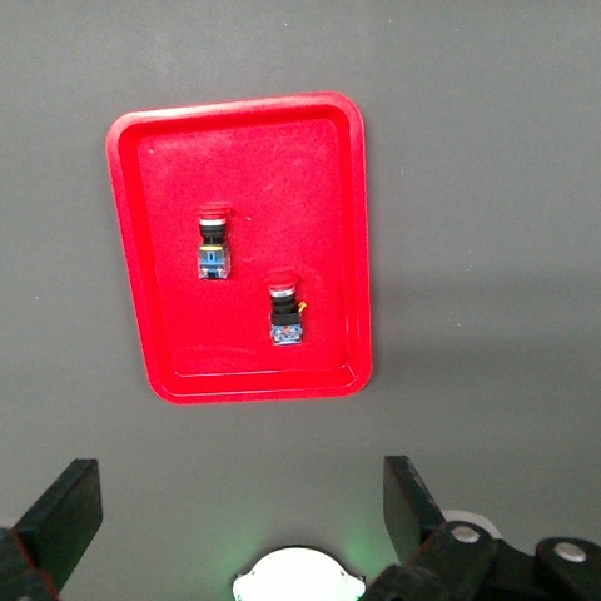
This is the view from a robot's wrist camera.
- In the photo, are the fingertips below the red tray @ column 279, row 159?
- Yes.
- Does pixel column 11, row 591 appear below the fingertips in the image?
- Yes.
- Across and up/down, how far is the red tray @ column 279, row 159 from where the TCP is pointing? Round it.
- 1 inch to the right and 7 inches up.
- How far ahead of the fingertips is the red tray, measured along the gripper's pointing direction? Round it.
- Close to 15 inches.
